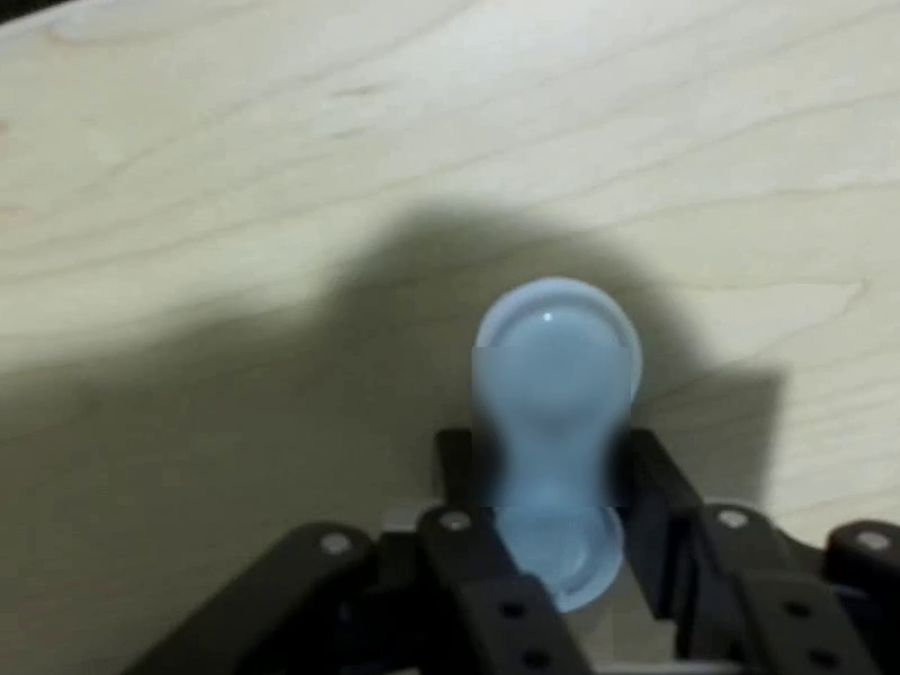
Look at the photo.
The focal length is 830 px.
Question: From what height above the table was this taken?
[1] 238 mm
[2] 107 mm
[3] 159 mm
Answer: [3]

